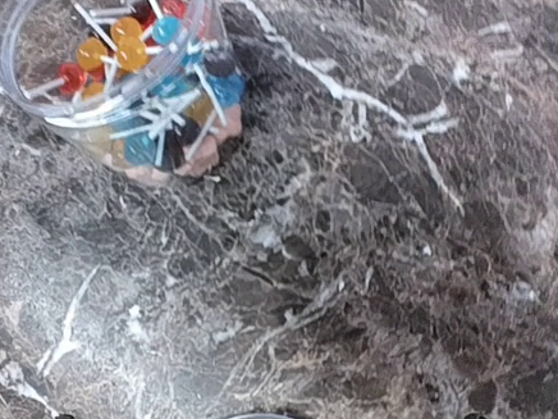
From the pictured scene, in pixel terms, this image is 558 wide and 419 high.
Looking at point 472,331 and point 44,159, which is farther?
point 44,159

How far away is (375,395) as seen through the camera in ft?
0.623

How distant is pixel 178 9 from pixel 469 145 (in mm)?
157

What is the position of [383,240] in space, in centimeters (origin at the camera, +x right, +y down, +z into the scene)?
(5.0, 1.4, 20.4)

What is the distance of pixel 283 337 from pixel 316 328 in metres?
0.016

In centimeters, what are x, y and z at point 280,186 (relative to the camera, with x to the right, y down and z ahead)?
(0.1, -1.1, 21.4)

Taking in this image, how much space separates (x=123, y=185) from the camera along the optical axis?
0.729 feet

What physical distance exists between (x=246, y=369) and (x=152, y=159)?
106 mm

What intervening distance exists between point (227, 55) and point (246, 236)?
0.085m

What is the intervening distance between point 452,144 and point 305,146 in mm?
76

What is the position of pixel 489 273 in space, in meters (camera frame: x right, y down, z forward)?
(0.103, 0.030, 0.196)

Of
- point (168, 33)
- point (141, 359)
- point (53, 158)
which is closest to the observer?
point (168, 33)

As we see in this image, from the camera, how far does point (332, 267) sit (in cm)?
20.4

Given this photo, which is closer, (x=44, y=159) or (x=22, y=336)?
(x=22, y=336)

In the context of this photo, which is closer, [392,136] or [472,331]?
[472,331]

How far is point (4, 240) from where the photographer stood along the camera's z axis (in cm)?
22.4

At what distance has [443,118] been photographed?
0.213 metres

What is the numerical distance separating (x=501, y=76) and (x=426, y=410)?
0.180 meters

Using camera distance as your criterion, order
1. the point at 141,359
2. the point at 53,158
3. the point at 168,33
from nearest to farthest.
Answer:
the point at 168,33, the point at 141,359, the point at 53,158

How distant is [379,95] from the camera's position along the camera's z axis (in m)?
0.219

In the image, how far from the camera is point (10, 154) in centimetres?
23.5

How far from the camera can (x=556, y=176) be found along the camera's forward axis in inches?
7.94

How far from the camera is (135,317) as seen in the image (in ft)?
0.681
